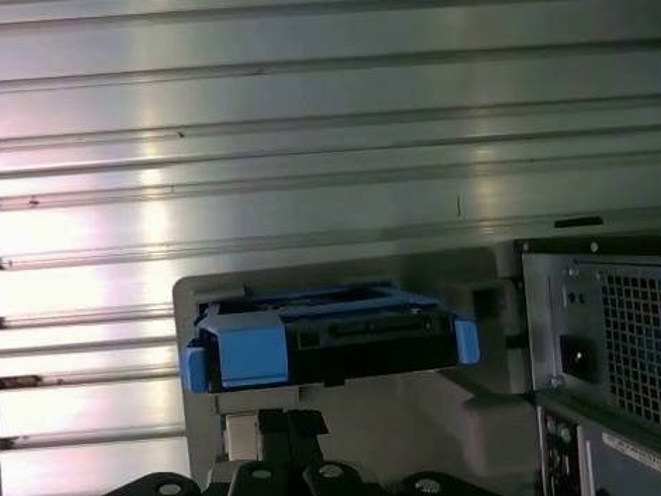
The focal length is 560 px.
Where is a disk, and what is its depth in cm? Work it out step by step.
Location: (345, 349)
Edge pixels: (180, 352), (472, 320)
Apparent span = sqrt((472 - 180)**2 + (352 - 320)**2) = 294 px
Physical span ~ 11.4 cm
Depth = focal length * physical span / apparent span = 560 * 11.4 / 294 = 21.7 cm
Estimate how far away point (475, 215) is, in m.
0.381
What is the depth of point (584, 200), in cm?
38.3
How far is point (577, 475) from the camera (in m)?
0.324
